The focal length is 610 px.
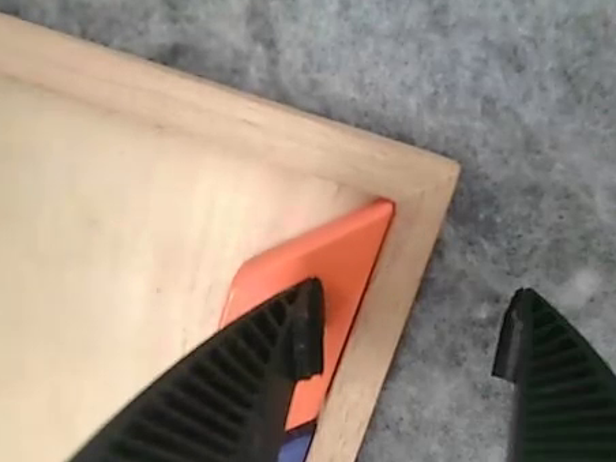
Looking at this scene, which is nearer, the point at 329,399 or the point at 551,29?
the point at 551,29

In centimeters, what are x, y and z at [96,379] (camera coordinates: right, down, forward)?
(-4.5, 3.2, 13.7)

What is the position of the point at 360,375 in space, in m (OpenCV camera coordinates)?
(0.011, 0.030, 0.127)

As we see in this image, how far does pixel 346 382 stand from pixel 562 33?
0.261 ft

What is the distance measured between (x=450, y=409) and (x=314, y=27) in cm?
8.3

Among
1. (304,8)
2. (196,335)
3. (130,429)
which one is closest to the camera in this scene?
(130,429)

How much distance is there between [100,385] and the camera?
0.138 meters

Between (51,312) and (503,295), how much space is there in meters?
0.093

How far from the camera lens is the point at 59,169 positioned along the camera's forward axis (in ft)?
0.407

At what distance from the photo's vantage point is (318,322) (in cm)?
12.0

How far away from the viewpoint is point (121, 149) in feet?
0.399

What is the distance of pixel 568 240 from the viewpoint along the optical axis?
118 millimetres

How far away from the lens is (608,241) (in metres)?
0.117

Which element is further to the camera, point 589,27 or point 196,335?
point 196,335

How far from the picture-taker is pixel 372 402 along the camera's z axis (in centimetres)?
12.9

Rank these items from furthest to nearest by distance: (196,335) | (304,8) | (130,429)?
1. (196,335)
2. (304,8)
3. (130,429)

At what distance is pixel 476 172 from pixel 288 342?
4.8 cm

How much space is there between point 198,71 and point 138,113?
0.044 ft

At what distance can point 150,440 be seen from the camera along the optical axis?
88 mm

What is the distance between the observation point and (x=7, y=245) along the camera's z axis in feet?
0.427

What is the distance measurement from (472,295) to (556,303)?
1.7 cm

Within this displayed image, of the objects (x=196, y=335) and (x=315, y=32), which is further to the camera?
(x=196, y=335)

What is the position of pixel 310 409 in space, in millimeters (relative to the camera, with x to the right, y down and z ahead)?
(1, 38, 132)
